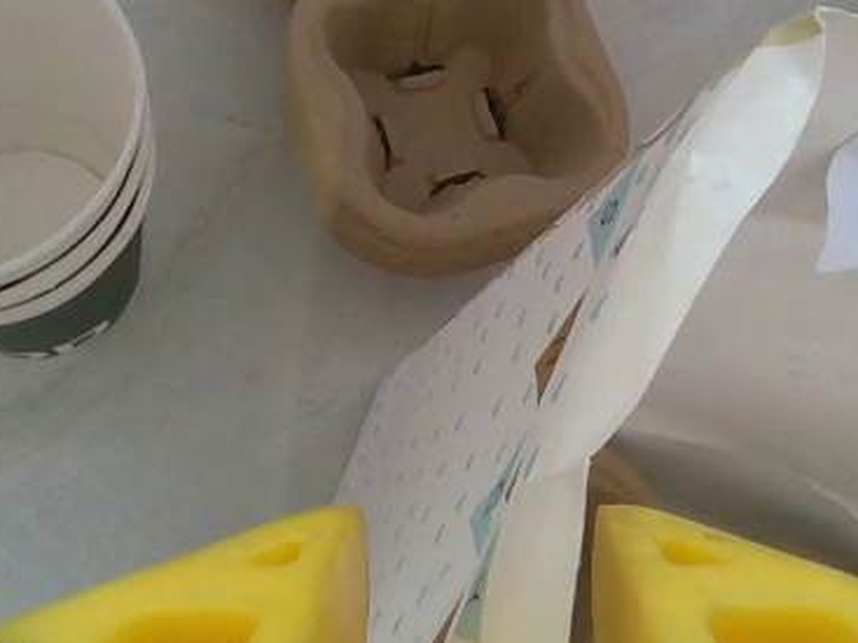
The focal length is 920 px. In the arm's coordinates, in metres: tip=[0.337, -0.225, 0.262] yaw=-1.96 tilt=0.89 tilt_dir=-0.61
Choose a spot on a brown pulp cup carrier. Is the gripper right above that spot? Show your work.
Brown pulp cup carrier: pixel (454, 101)
Going straight down, the gripper lands at: (483, 555)
Gap right in the image ≈ 0.043 m (measured parallel to the ground, though from here the point appears left of the landing spot)
Gap up in the image ≈ 0.168 m
Image right, in the arm's axes = (cos(yaw), sin(yaw)) = (cos(-1.96), sin(-1.96)) = (-0.379, -0.925)
Image up, in the arm's axes = (-sin(yaw), cos(yaw)) = (0.925, -0.379)
Move = gap right · image right + gap up · image up = 0.043 · (-0.379, -0.925) + 0.168 · (0.925, -0.379) = (0.139, -0.103) m
Target = tip + move = (0.337, -0.225) + (0.139, -0.103) = (0.476, -0.328) m
Length of the move = √(0.139² + (-0.103)²) = 0.173 m
Lined up (within 0.02 m)? 0.173 ≥ 0.02, so no
